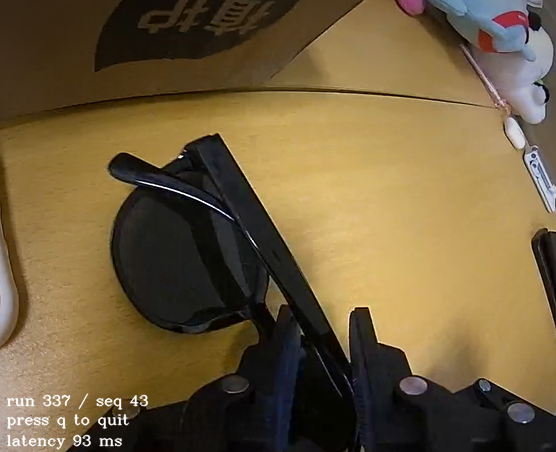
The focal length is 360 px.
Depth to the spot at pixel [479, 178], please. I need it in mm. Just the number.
321
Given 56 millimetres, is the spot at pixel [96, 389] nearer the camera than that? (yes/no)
No.
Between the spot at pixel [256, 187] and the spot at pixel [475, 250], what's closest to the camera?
spot at pixel [256, 187]
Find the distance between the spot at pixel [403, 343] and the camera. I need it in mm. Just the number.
193
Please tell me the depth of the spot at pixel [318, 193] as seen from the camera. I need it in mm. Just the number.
194
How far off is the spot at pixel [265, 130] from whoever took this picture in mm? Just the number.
187
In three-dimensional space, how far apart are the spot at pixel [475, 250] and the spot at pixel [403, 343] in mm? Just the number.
132
